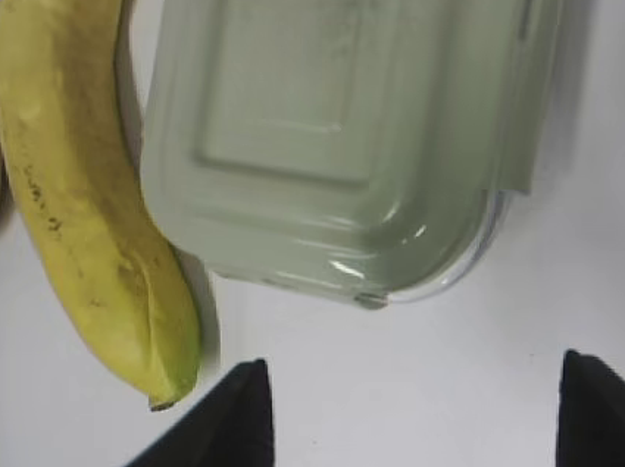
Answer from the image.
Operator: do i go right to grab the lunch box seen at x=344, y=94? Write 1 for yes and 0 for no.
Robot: 0
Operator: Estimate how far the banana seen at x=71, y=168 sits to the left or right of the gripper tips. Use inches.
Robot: left 4.4 inches
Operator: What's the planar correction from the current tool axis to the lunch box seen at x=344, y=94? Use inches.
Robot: left 0.6 inches; up 1.5 inches
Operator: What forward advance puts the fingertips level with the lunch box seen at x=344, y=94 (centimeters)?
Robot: about 7.1 centimeters
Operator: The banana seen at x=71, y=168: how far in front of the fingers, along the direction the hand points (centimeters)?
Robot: about 13.8 centimeters
